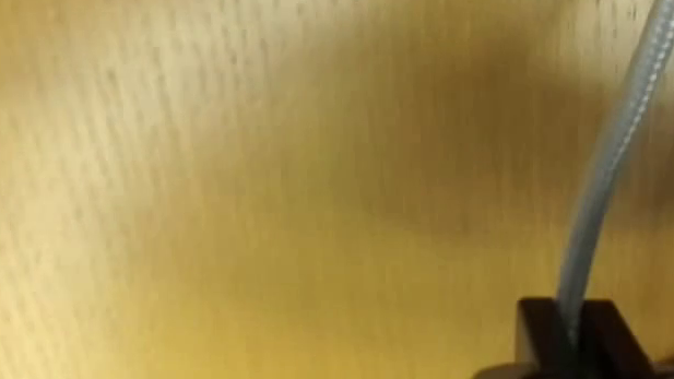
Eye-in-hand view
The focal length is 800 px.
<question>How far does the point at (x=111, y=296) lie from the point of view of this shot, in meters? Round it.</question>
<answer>0.25</answer>
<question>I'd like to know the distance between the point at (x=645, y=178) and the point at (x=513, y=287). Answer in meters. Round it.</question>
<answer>0.05</answer>
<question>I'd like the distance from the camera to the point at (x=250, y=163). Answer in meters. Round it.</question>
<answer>0.23</answer>
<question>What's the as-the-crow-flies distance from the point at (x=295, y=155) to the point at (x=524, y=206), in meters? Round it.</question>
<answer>0.07</answer>
